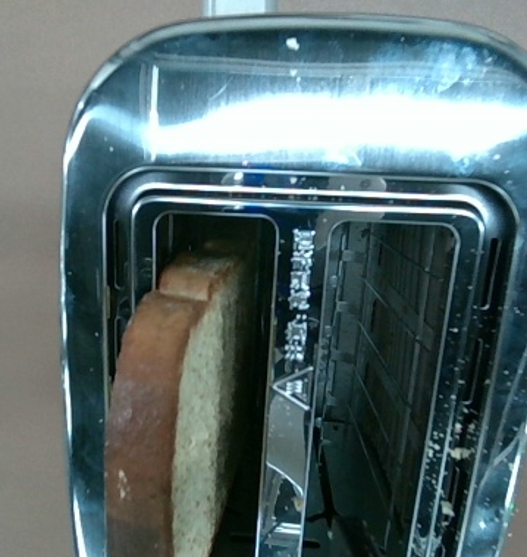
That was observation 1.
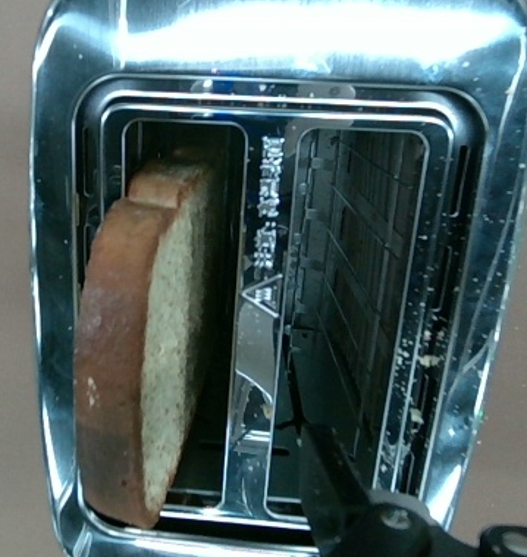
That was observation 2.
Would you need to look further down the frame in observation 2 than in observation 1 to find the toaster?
no

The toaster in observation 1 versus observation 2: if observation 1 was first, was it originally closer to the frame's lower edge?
yes

